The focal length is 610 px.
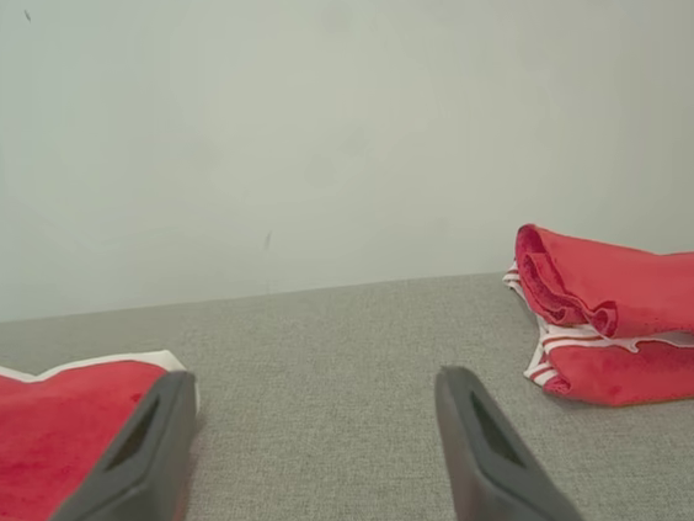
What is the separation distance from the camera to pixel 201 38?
23.95 inches

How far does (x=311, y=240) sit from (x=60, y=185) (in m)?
0.275

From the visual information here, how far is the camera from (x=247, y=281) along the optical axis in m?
0.679

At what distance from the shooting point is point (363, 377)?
0.335 m

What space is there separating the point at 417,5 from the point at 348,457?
449 mm

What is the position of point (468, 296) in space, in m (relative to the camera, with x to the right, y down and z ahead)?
(0.087, 0.026, 0.437)

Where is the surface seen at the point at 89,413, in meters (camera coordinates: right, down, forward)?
(-0.113, 0.066, 0.254)

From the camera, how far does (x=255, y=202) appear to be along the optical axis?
0.651 metres

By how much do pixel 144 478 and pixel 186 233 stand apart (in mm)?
607

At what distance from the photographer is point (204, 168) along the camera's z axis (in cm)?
64.5

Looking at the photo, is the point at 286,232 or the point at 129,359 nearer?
the point at 129,359

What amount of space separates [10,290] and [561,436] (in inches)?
26.06

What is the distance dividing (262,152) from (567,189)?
0.307 meters

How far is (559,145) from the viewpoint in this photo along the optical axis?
0.612 m

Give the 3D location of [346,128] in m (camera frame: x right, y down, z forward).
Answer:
(-0.001, -0.126, 0.622)

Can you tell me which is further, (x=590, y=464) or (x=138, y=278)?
(x=138, y=278)

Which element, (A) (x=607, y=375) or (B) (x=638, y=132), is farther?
(B) (x=638, y=132)

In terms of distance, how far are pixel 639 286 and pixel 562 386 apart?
0.077 metres

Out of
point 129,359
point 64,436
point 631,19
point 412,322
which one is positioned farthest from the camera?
point 631,19

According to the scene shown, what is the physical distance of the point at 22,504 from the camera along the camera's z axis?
22.1 centimetres

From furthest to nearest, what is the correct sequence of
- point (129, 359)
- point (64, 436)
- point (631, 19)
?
1. point (631, 19)
2. point (129, 359)
3. point (64, 436)

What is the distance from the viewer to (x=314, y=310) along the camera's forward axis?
1.444 feet

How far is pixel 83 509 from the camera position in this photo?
0.245 feet
